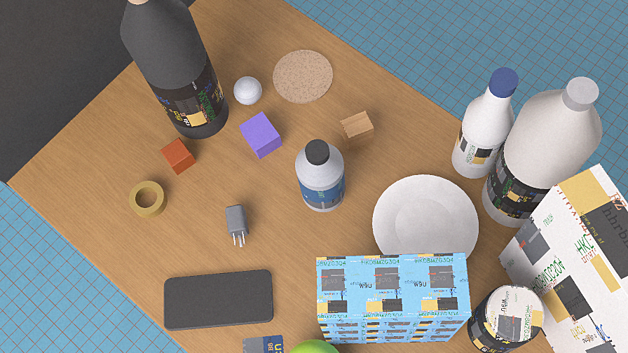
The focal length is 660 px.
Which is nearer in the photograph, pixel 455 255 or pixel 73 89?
pixel 455 255

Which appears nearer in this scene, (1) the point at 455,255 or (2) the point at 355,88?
(1) the point at 455,255

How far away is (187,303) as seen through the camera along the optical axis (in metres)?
0.889

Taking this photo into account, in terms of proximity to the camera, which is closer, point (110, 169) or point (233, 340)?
point (233, 340)

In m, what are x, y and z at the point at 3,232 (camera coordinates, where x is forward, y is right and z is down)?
(1.818, -0.861, 0.154)

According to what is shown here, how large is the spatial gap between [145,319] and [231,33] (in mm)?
937

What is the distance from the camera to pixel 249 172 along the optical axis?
3.155ft

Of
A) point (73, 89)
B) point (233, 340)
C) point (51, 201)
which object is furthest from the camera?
point (73, 89)

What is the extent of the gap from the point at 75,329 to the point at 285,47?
1.069m

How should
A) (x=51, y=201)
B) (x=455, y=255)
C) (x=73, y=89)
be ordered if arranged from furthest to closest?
(x=73, y=89) > (x=51, y=201) > (x=455, y=255)

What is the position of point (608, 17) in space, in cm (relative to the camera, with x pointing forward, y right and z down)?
(193.3, 86.6, -46.8)

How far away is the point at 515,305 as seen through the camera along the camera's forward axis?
28.81 inches

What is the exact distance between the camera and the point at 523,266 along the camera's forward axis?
2.658 feet

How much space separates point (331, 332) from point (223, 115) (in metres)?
0.379

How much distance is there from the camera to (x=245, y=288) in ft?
2.924

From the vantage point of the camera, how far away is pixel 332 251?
2.985 ft

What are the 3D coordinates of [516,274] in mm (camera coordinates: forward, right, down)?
(848, 261, 126)

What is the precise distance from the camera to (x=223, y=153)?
97.6 centimetres

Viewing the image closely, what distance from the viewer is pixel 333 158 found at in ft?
2.717

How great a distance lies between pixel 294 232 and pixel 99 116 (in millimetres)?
360

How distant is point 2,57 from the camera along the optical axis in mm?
923

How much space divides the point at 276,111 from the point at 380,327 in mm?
397
